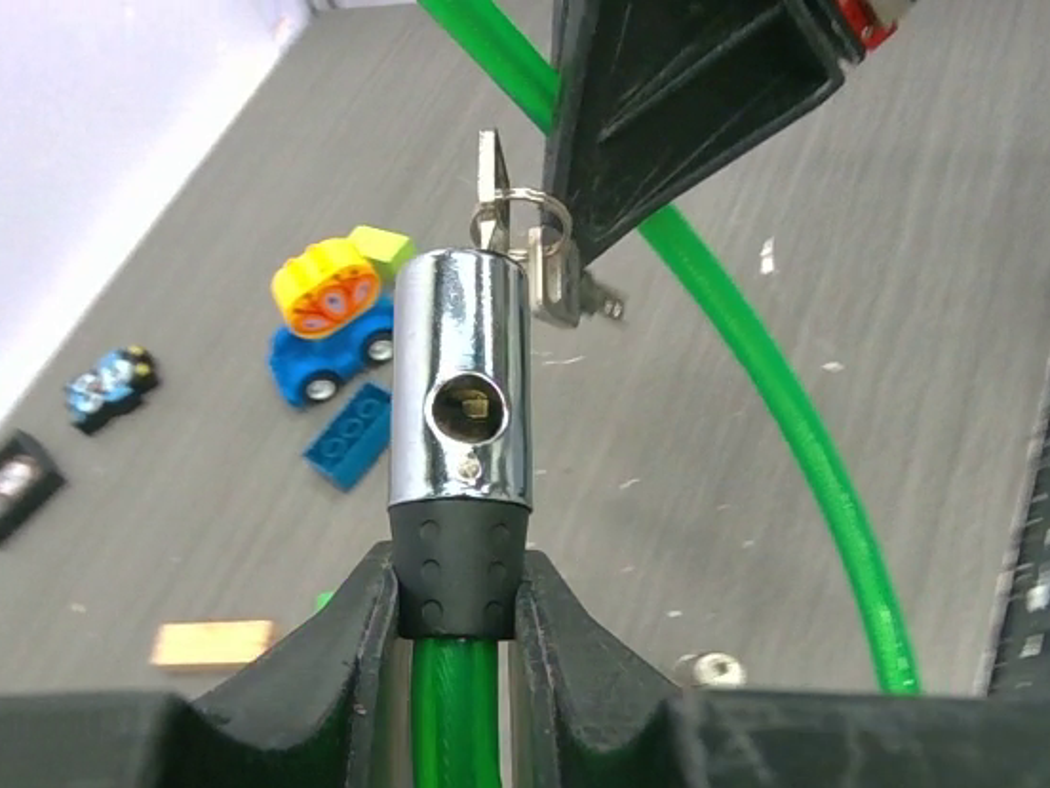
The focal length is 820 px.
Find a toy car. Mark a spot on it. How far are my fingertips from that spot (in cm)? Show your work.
Where the fingertips would meet: at (451, 561), depth ~ 14.9 cm
Toy car: at (109, 391), depth ~ 61.2 cm
Forward = object depth - fingertip depth = 61.2 - 14.9 = 46.3 cm
Right of the fingertips ~ -26.6 cm
Down from the fingertips ~ -6.9 cm
Total distance = sqrt(forward**2 + right**2 + down**2) = sqrt(46.3**2 + (-26.6)**2 + (-6.9)**2) = 53.8 cm
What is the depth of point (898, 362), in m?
0.419
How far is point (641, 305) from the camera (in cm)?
49.8
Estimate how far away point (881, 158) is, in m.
0.493
